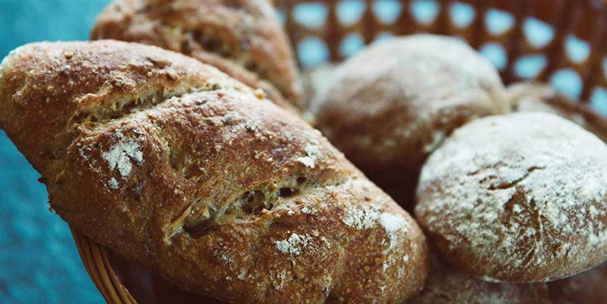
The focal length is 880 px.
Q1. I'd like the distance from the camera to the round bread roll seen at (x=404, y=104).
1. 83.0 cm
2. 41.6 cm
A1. 2.

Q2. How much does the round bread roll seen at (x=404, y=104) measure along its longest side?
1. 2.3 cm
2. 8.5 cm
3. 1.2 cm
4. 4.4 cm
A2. 2.

